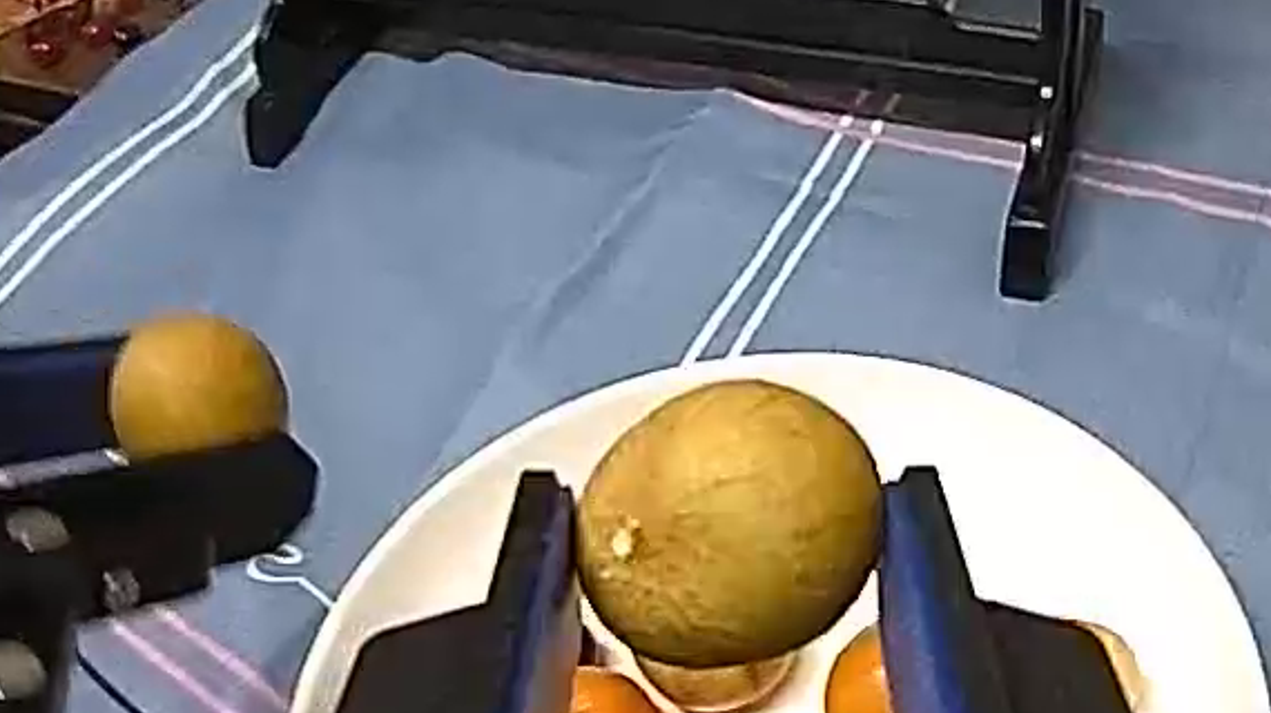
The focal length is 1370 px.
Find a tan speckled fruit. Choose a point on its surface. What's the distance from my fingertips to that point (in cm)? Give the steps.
Where the fingertips would meet: at (749, 543), depth ≈ 12.9 cm
Tan speckled fruit: at (736, 504), depth ≈ 10.9 cm
Forward = object depth - fingertip depth = 10.9 - 12.9 = -2.0 cm
Right of the fingertips ≈ -0.1 cm
Down from the fingertips ≈ -0.9 cm
Total distance = sqrt(forward^2 + right^2 + down^2) = sqrt((-2.0)^2 + (-0.1)^2 + (-0.9)^2) = 2.2 cm
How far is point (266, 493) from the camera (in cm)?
16.7
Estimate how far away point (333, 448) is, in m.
0.449
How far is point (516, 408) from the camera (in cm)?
45.4
